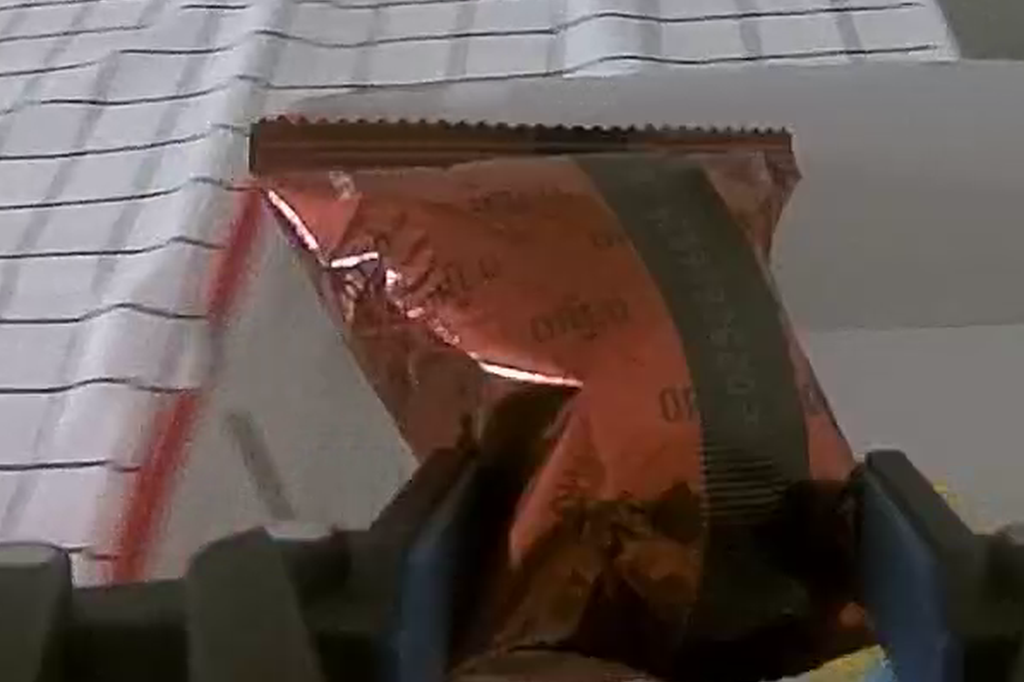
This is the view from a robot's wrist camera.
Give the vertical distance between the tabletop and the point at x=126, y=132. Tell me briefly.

The point at x=126, y=132 is 0 millimetres above the tabletop.

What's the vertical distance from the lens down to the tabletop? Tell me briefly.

The lens's height over the tabletop is 328 millimetres.

